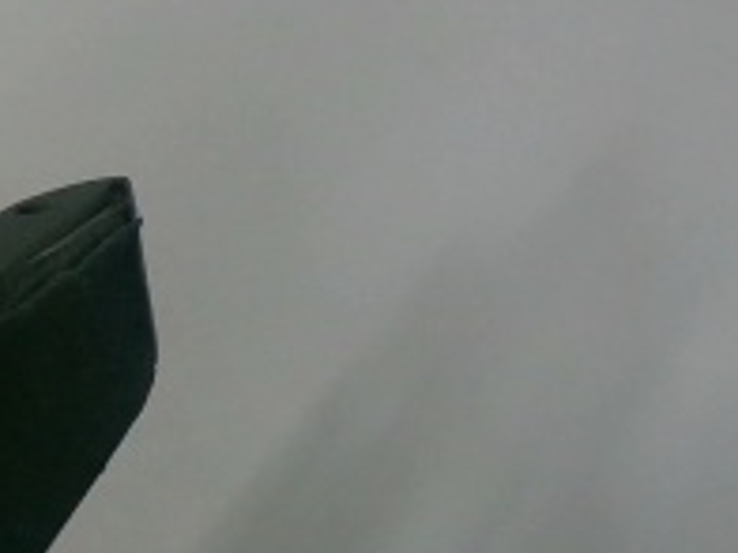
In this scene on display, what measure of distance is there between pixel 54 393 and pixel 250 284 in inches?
3.25

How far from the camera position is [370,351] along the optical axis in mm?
156

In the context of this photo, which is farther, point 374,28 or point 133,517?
point 374,28

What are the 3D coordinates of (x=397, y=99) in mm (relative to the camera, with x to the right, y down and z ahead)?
(7, -38, 175)

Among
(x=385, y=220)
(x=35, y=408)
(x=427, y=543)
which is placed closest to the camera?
(x=35, y=408)

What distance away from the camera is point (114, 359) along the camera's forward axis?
3.56 inches

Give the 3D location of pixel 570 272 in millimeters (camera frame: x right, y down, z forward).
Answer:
(40, -1, 159)

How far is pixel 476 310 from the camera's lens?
6.21 inches

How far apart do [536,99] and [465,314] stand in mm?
51

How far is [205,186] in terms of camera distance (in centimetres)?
17.1

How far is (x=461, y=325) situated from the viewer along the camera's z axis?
0.157m

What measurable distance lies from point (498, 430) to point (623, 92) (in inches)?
3.11

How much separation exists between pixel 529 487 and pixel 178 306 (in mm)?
74

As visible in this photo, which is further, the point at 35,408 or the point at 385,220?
the point at 385,220

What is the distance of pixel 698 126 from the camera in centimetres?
16.8

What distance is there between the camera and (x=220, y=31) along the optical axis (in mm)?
184

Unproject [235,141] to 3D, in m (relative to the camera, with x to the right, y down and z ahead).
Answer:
(-0.027, -0.028, 0.174)

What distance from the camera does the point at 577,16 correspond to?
180 millimetres

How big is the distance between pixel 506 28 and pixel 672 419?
0.093m

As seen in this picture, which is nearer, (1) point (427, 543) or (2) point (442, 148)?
(1) point (427, 543)

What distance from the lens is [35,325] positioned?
7.8 centimetres

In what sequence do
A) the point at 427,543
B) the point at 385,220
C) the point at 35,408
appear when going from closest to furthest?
the point at 35,408 → the point at 427,543 → the point at 385,220

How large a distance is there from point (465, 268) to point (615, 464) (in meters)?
0.047
